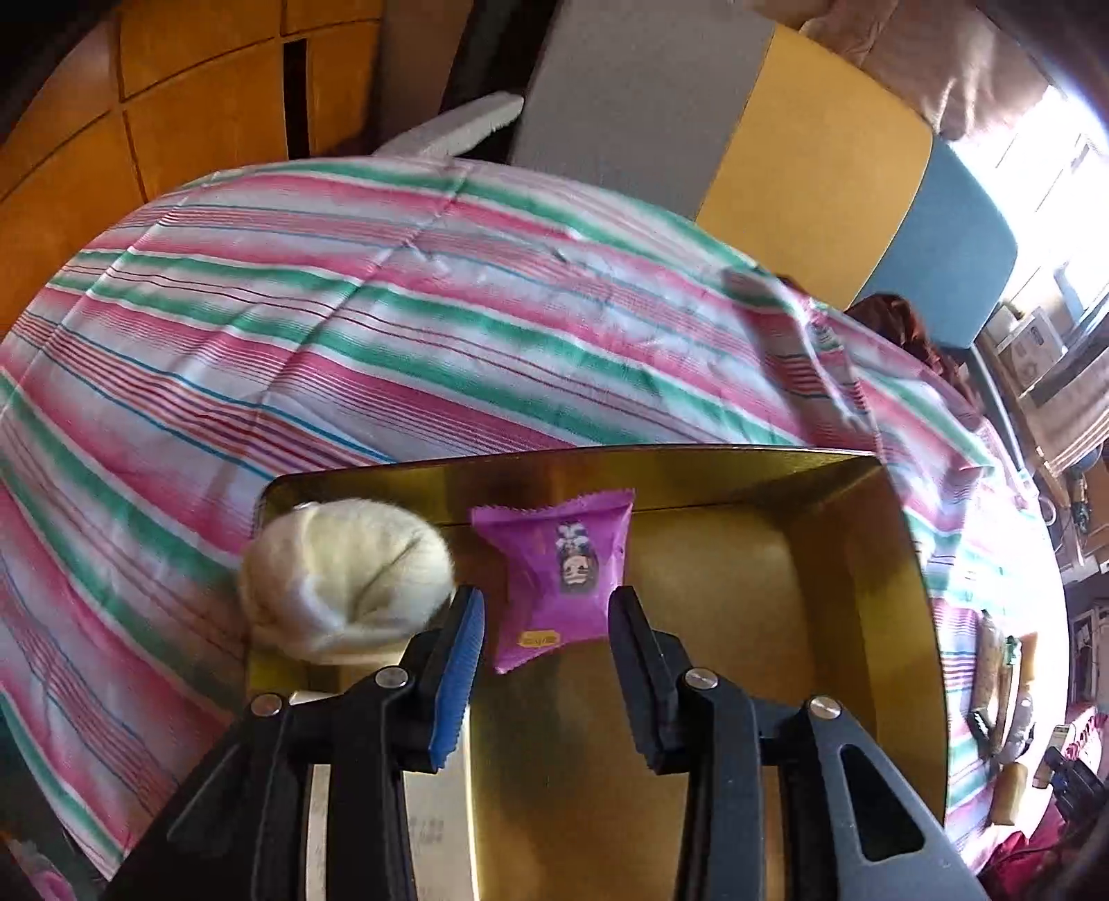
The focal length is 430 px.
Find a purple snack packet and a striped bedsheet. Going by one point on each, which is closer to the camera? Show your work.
Purple snack packet: at (563, 552), depth ≈ 13.9 cm
Striped bedsheet: at (263, 324), depth ≈ 20.1 cm
Compare the depths: 13.9 < 20.1
Answer: purple snack packet
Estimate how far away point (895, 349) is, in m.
0.339
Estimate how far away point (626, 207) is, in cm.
28.4
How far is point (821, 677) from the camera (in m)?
0.167
